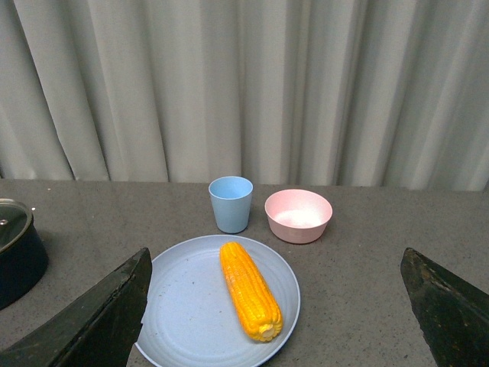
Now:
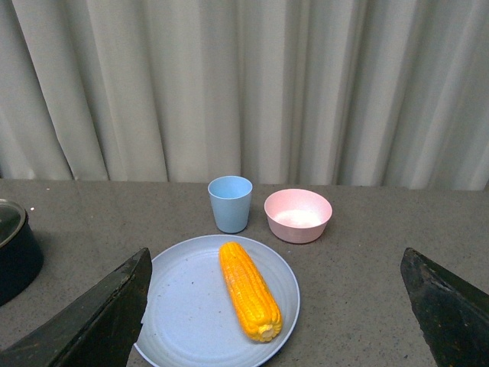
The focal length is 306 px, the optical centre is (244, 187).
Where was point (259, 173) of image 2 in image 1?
[259, 174]
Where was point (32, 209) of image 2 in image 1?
[33, 209]
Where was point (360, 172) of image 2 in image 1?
[360, 172]
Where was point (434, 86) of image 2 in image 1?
[434, 87]
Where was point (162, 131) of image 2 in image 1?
[163, 132]
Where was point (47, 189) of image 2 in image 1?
[48, 190]
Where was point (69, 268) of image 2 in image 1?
[70, 268]
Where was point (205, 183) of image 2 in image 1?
[206, 184]
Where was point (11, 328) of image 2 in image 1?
[13, 327]
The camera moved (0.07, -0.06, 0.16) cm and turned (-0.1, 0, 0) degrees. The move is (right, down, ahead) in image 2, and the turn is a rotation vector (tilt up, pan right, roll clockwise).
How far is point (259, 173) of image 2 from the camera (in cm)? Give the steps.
Match in image 1: (259, 174)
Lens distortion: small
Corrected for the turn = (259, 174) rotated by (0.1, 0, 0) degrees = (259, 173)
Parallax in x = 259 - 259 = 0 px, too small to triangulate
Depth by eye ≈ 70.9 cm
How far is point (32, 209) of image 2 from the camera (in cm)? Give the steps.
Match in image 1: (33, 209)
Lens distortion: small
Corrected for the turn = (33, 209) rotated by (0.1, 0, 0) degrees = (33, 208)
Parallax in x = 33 - 32 = 1 px, too small to triangulate
Depth by eye ≈ 62.4 cm
